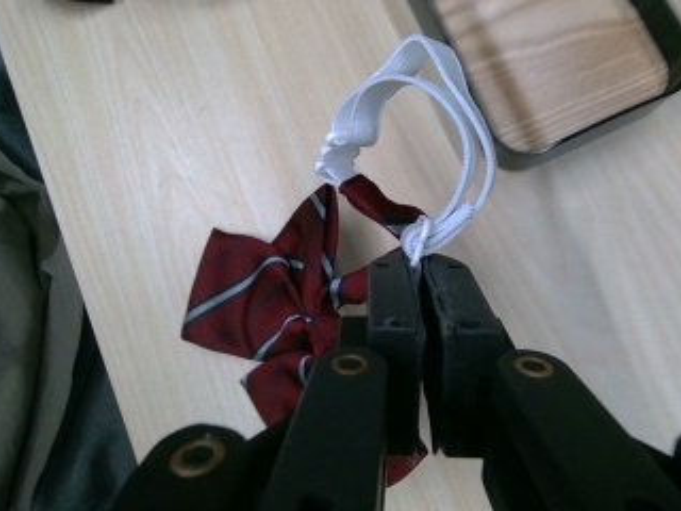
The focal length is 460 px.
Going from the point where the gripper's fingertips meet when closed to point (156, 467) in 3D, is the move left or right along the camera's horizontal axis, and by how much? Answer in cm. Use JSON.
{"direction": "left", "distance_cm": 3.7}

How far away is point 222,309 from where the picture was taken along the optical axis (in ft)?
0.766

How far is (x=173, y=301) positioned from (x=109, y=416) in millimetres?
133

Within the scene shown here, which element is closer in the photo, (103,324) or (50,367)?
(103,324)

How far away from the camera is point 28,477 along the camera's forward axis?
32.5cm

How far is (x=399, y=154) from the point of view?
0.798ft

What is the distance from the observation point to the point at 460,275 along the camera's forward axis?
9.6 cm

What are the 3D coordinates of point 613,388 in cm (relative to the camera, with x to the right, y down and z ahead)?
(13.4, 6.5, 21.7)

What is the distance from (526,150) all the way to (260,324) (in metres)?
0.157

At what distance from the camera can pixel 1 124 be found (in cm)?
32.9

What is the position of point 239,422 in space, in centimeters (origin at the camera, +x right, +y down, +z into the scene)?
(-5.2, 8.6, 24.2)

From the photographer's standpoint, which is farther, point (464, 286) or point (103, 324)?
point (103, 324)

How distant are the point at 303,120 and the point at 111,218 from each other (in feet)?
0.392

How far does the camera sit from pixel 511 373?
6.7cm

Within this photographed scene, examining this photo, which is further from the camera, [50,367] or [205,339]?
[50,367]

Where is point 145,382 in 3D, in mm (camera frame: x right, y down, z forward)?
(-103, 67, 252)

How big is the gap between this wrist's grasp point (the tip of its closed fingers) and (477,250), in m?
0.133

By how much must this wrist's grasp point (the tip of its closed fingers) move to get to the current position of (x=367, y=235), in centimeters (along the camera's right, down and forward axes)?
(-0.1, -1.7, 13.0)

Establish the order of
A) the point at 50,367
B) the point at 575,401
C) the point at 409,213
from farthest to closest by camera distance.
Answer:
the point at 50,367 > the point at 409,213 > the point at 575,401

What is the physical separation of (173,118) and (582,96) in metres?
0.218

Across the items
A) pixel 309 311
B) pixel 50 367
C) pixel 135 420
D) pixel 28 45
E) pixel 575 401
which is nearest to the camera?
pixel 575 401

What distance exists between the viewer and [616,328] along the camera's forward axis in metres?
0.219

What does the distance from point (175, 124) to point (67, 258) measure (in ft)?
0.441

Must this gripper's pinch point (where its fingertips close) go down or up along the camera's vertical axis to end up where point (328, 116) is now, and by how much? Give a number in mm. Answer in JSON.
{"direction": "up", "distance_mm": 82}

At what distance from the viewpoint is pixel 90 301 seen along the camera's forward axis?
0.855 feet

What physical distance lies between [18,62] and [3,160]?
0.079 m

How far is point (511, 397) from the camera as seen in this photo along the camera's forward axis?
0.063 metres
